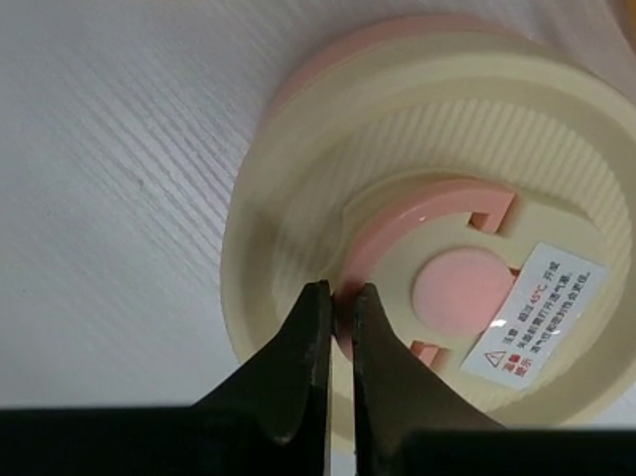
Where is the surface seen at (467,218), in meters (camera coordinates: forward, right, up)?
(0.142, 0.034, 0.005)

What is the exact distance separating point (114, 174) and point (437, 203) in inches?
4.59

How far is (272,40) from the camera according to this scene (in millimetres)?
185

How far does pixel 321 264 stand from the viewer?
15.0cm

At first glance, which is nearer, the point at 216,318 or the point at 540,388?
the point at 540,388

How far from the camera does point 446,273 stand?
0.481 feet

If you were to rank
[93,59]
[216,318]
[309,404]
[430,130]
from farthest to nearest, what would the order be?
[216,318] → [93,59] → [430,130] → [309,404]

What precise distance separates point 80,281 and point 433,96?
15.3 centimetres

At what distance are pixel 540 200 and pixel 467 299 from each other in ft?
0.096

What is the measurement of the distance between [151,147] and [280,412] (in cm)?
14.4

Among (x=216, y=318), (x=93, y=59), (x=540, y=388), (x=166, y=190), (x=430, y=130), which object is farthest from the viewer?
(x=216, y=318)

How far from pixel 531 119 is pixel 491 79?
15 millimetres

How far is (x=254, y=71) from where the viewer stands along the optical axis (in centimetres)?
18.9

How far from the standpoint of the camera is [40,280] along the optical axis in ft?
0.742

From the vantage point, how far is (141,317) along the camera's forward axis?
0.766ft

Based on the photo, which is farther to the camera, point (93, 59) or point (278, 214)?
point (93, 59)

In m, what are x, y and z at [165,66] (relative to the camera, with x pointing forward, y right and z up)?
(0.189, -0.046, 0.052)

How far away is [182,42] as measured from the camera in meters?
0.185

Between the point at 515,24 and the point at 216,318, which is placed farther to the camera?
the point at 216,318

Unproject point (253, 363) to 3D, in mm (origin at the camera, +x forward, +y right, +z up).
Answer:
(96, -10, -19)

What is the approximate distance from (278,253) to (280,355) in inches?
1.96

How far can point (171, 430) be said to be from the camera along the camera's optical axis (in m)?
0.034

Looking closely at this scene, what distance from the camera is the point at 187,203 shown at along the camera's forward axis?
8.31 inches
